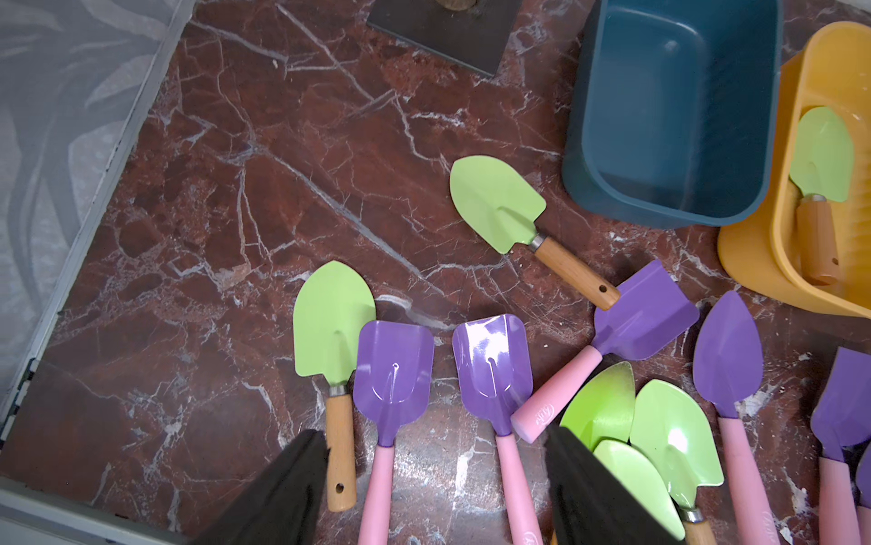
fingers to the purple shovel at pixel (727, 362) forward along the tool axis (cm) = 17
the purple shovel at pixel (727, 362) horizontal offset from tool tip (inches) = right: 11
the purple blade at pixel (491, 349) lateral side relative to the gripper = right
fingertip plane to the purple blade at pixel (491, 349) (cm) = 15
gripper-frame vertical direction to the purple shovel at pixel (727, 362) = down
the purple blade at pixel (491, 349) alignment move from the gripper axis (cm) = right: 5, down: 9
